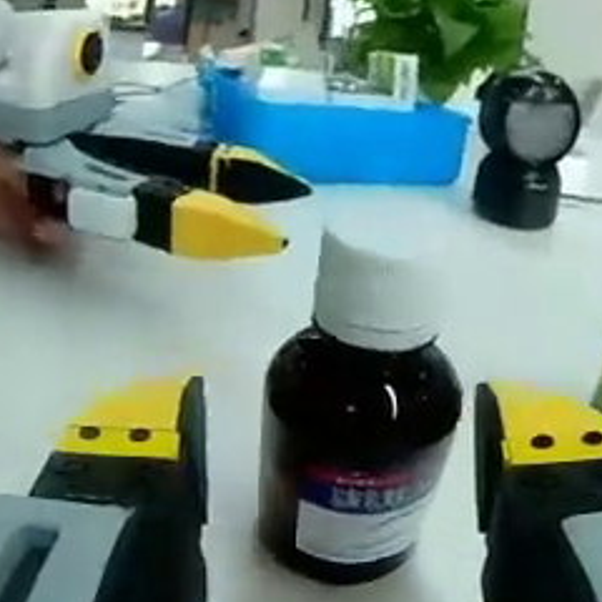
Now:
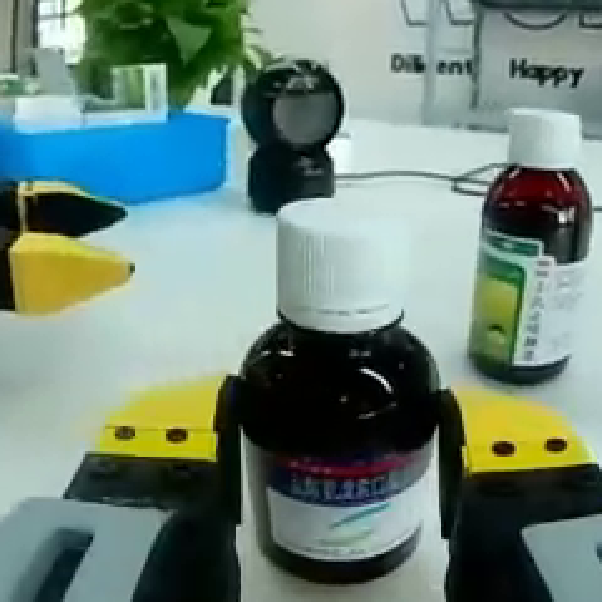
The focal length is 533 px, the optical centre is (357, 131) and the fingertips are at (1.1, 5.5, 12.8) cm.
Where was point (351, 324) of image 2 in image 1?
[375, 342]
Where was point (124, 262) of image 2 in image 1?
[278, 235]
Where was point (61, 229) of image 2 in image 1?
[237, 194]
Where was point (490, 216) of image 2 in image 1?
out of view
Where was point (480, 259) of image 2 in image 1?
out of view
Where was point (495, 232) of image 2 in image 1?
out of view
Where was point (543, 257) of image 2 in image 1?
out of view
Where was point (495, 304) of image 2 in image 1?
out of view
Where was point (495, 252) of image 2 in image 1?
out of view
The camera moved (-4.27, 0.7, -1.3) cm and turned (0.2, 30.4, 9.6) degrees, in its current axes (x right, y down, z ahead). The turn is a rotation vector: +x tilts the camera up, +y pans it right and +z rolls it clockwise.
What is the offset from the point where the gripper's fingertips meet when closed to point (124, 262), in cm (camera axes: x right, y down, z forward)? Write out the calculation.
Same point in image 1: (278, 235)
Lens distortion: too large to triangulate
Depth by eye ≈ 18.4 cm
Right of the camera ≈ -8.9 cm
Down from the camera ≈ 5.0 cm
Offset = (right, down, depth) − fingertips = (-8.9, 5.0, 18.4) − (1.1, 5.5, 12.8) = (-10.0, -0.5, 5.6) cm
Is that point where the fingertips would close? no
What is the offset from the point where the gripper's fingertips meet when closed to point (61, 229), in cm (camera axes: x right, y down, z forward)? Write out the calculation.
Same point in image 1: (237, 194)
Lens distortion: too large to triangulate
Depth by eye ≈ 23.0 cm
Right of the camera ≈ -14.6 cm
Down from the camera ≈ 4.8 cm
Offset = (right, down, depth) − fingertips = (-14.6, 4.8, 23.0) − (1.1, 5.5, 12.8) = (-15.7, -0.7, 10.2) cm
Is that point where the fingertips would close? no
